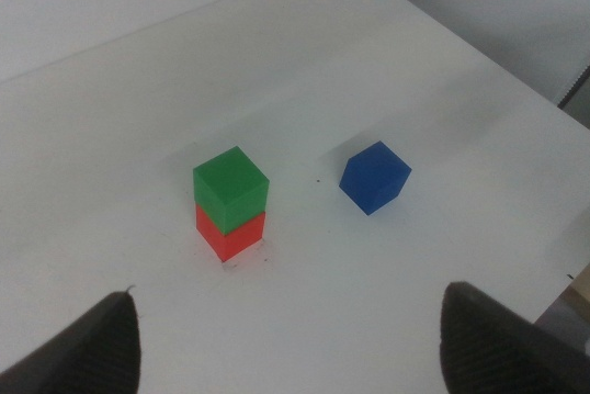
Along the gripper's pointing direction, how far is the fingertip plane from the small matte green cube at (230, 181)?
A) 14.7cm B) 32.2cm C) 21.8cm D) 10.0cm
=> B
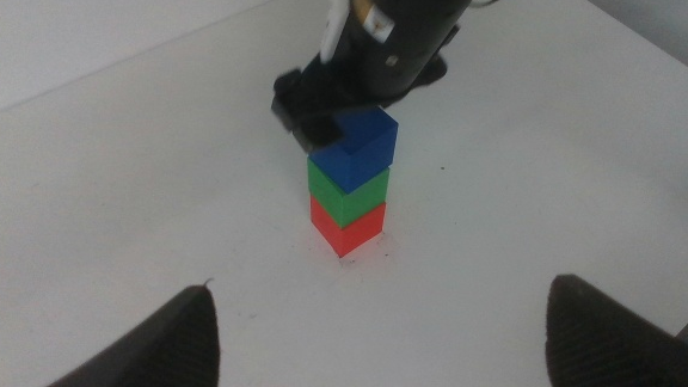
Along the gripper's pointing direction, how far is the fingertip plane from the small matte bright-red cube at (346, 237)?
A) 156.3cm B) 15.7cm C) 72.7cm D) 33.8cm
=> D
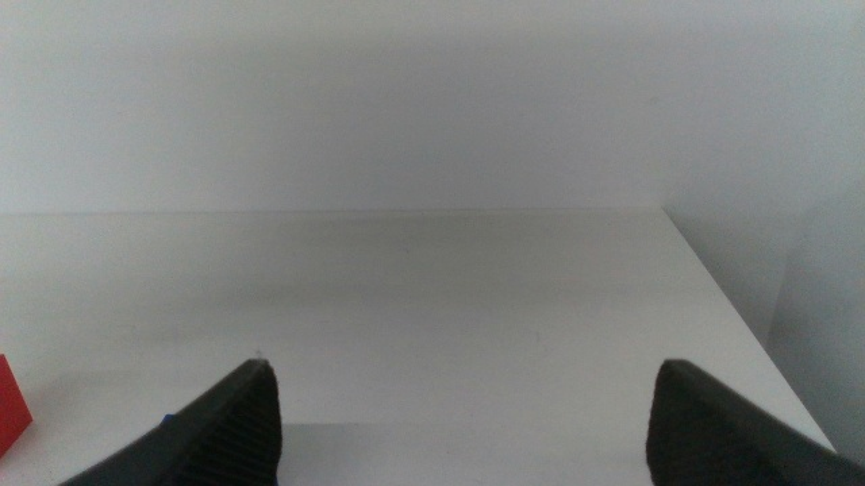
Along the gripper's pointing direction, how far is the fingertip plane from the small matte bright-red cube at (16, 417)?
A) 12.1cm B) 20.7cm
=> B
